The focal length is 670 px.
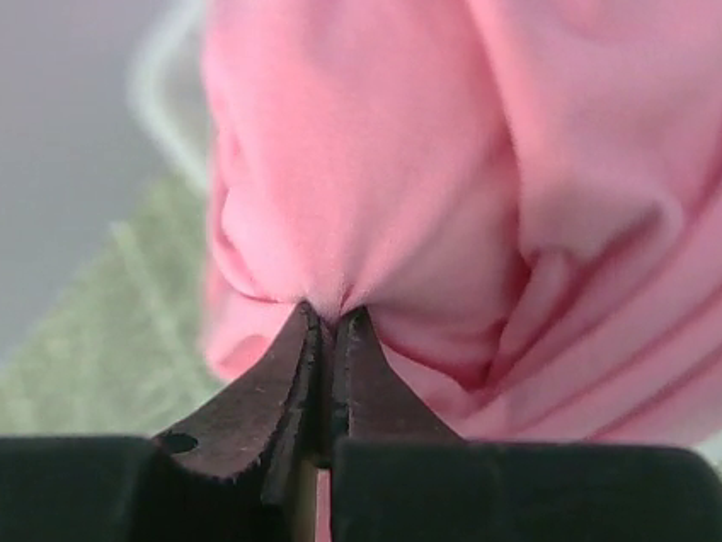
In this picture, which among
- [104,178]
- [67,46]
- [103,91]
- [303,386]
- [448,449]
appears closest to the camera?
[448,449]

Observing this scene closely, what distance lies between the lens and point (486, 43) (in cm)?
16.2

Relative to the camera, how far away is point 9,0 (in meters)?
0.31

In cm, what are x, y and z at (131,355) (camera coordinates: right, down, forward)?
(-16.9, 6.2, 49.5)

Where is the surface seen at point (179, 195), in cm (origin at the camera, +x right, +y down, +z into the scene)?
(-13.4, -5.6, 49.2)

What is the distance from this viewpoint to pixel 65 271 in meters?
0.50

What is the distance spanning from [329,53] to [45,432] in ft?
1.52

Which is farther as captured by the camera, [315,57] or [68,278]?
[68,278]

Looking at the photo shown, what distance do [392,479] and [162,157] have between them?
19.11 inches

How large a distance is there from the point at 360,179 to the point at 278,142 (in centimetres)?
2.1

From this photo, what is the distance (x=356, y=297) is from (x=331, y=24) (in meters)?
0.07

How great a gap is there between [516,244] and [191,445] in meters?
0.12

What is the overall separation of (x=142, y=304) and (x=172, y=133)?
169 millimetres

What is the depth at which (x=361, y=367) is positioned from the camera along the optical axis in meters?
0.11

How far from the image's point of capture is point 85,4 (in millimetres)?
346

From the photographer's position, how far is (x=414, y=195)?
15.2 cm

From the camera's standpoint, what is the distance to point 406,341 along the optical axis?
0.536 ft

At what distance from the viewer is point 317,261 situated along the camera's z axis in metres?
0.15

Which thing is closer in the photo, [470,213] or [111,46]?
[470,213]

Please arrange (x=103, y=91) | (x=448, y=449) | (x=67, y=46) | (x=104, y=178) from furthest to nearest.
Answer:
1. (x=104, y=178)
2. (x=103, y=91)
3. (x=67, y=46)
4. (x=448, y=449)

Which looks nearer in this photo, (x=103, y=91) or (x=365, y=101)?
(x=365, y=101)

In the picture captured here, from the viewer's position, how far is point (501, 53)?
6.33 inches

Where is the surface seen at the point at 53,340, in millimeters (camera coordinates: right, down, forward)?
(-239, 53, 519)
